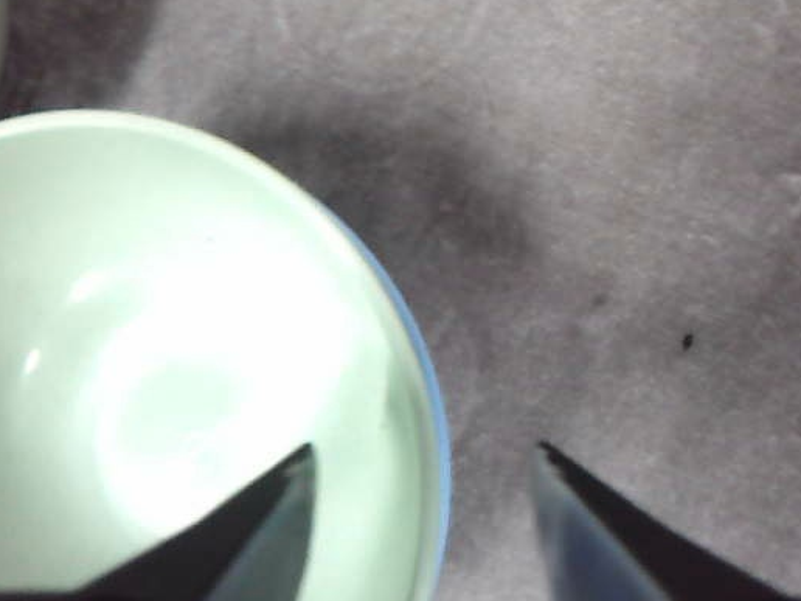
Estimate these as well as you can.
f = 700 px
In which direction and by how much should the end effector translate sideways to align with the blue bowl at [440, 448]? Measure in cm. 0.3 cm right
